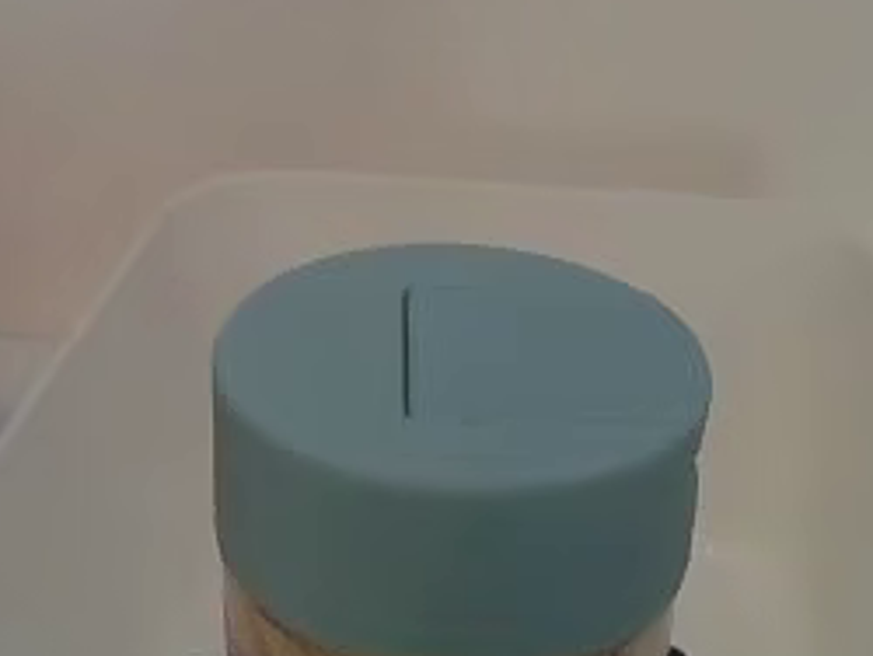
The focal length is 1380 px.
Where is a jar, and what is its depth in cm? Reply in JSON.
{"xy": [455, 430], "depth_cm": 10.9}
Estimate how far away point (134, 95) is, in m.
0.469
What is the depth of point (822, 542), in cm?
36.9
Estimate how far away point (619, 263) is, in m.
0.389
